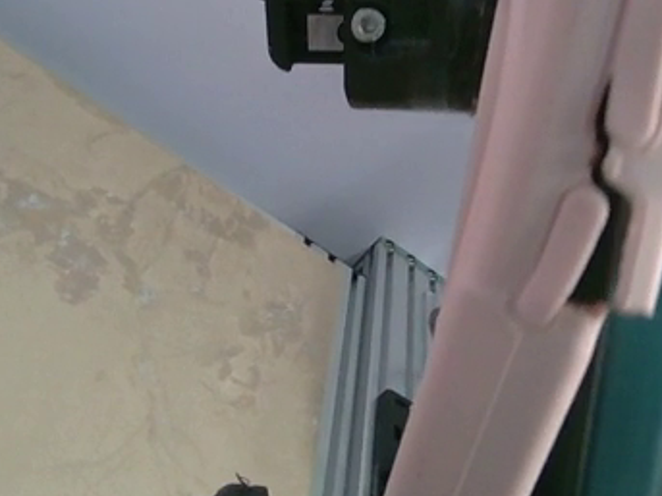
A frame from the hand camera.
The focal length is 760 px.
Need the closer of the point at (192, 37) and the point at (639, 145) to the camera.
the point at (639, 145)
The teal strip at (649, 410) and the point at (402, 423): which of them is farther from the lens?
the point at (402, 423)
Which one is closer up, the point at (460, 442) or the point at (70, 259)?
the point at (460, 442)
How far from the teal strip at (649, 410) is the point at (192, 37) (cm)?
67.3 cm
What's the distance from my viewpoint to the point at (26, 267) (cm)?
48.8 cm
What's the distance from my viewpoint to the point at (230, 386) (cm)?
53.1 cm
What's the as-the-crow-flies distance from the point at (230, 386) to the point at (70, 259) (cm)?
14.0 cm
